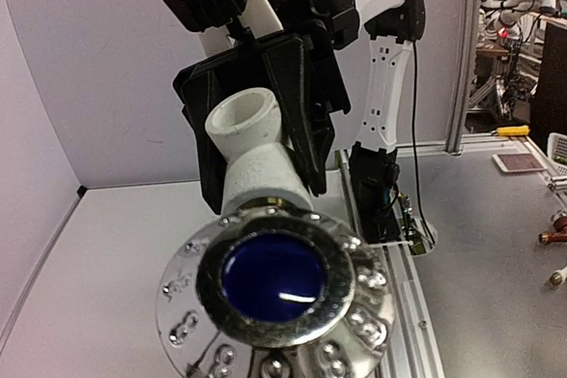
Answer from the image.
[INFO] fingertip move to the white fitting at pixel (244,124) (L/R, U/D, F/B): 15 mm left, then 48 mm up, then 64 mm forward.
